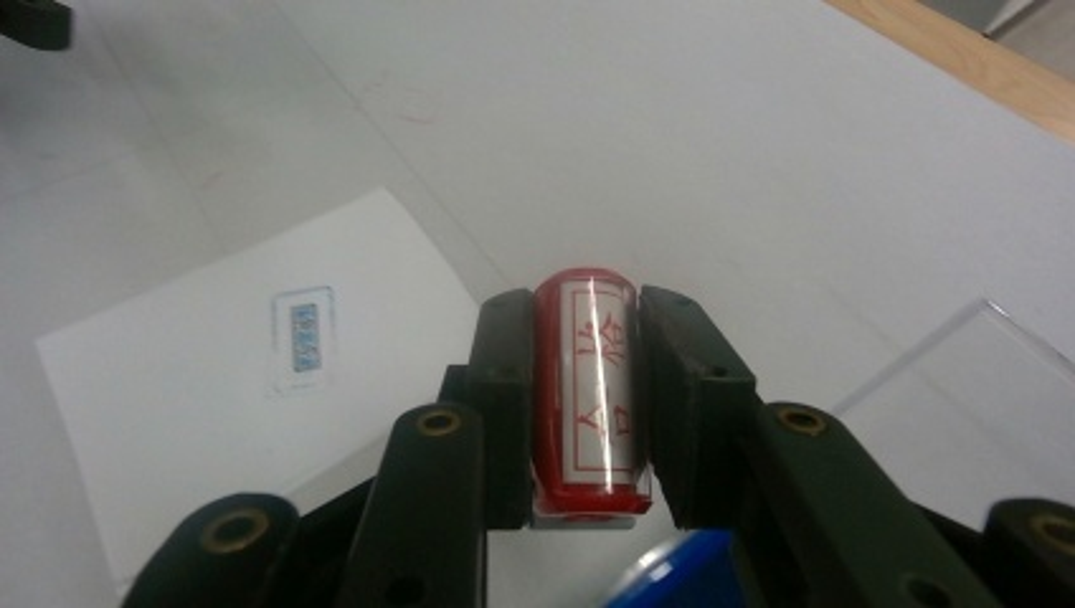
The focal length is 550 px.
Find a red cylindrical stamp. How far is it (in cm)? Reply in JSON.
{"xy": [586, 404], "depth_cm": 8.5}
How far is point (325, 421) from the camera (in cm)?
20.0
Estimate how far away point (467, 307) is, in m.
0.227
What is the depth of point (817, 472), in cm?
6.0
